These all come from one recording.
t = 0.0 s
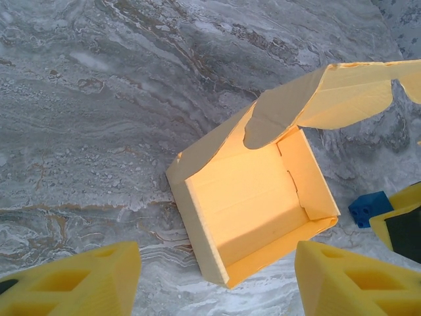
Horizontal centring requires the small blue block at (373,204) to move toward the left.
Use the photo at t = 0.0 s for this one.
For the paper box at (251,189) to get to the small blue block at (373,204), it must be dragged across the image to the right.
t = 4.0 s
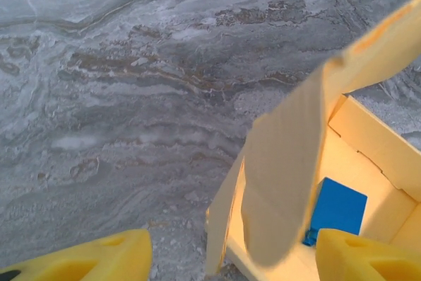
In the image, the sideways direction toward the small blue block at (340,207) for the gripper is right.
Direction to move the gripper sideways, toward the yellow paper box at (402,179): right.
